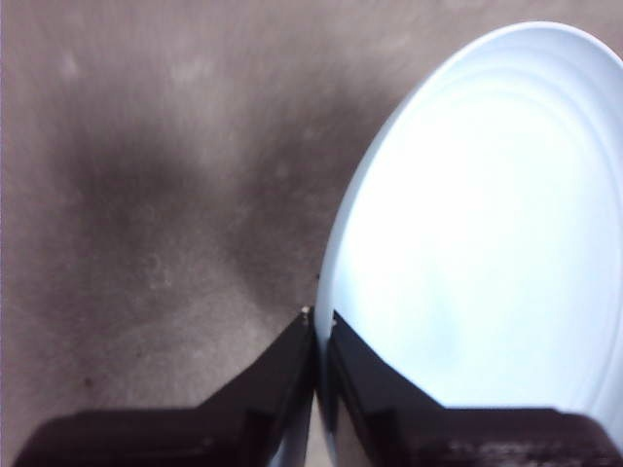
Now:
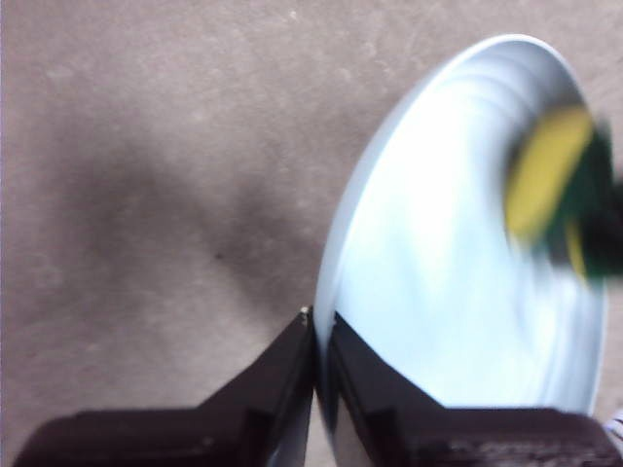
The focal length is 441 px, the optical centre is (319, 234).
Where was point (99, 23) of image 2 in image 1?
[225, 24]
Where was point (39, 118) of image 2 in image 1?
[162, 113]
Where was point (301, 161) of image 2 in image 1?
hidden
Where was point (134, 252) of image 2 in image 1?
[243, 261]
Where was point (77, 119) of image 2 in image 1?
[198, 119]
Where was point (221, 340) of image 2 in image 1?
hidden
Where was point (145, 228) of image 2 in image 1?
[255, 238]
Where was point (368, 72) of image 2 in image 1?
hidden
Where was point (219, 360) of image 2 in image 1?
hidden
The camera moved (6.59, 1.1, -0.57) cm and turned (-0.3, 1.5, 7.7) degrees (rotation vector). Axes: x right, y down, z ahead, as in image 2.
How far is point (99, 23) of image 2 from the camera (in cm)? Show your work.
In image 1: (225, 24)
Lens distortion: small
With the camera's turn undone = (225, 24) rotated by (0.3, -1.5, -7.7) degrees = (185, 35)
Disparity in x = 185 - 99 = 86 px
Pixels from centre = 185 - 319 = -134 px
Depth = (focal length × move right - pixels from centre × move ahead) / disparity = (441 × 6.59 - (-134) × (-0.57)) / 86 = (2906.19 - 76.38) / 86 = 2829.81 / 86 = 32.9 cm
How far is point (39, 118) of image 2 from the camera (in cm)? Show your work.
In image 1: (162, 113)
Lens distortion: small
With the camera's turn undone = (162, 113) rotated by (0.3, -1.5, -7.7) degrees = (133, 132)
Disparity in x = 133 - 39 = 94 px
Pixels from centre = 133 - 319 = -186 px
Depth = (focal length × move right - pixels from centre × move ahead) / disparity = (441 × 6.59 - (-186) × (-0.57)) / 94 = (2906.19 - 106.02) / 94 = 2800.17 / 94 = 29.8 cm
